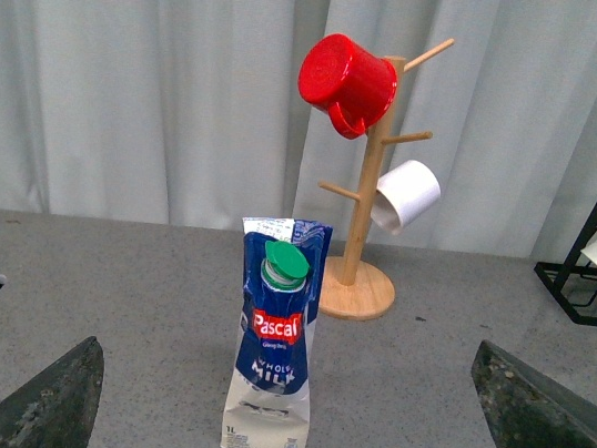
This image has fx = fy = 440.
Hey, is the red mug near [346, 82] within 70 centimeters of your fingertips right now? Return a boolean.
true
